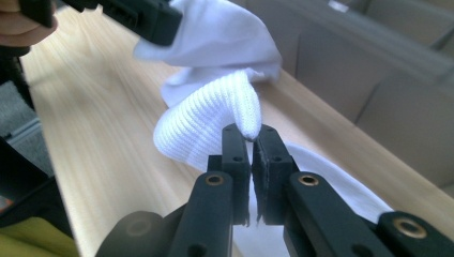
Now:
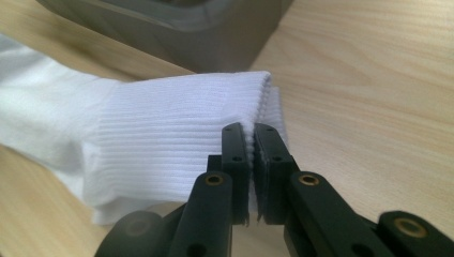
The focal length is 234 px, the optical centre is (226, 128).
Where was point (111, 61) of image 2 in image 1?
[307, 121]
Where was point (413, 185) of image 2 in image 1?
out of view
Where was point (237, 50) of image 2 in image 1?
out of view
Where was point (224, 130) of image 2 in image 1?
moved
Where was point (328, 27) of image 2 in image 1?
out of view
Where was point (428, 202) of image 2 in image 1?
out of view
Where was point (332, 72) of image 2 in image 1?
out of view
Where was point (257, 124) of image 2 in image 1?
moved
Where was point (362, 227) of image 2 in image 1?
on the gripper
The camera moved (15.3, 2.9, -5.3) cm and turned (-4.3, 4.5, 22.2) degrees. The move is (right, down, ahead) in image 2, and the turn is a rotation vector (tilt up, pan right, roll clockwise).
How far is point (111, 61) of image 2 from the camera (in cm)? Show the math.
Match in image 1: (307, 121)
Lens distortion: small
With the camera's turn undone = (307, 121) rotated by (4.3, -4.5, -22.2) degrees = (276, 78)
Parallax in x = 276 − 111 = 165 px
Pixels from centre = 276 − 226 = 50 px
Depth = (focal length × move right − pixels from centre × move ahead) / parallax = (234 × 15.3 − 50 × (-5.3)) / 165 = (3580.2 − (-265)) / 165 = 3845.2 / 165 = 23.3 cm
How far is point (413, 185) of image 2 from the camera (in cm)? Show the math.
Match in image 1: out of view, so can't triangulate
Estimated depth ≈ 12.9 cm
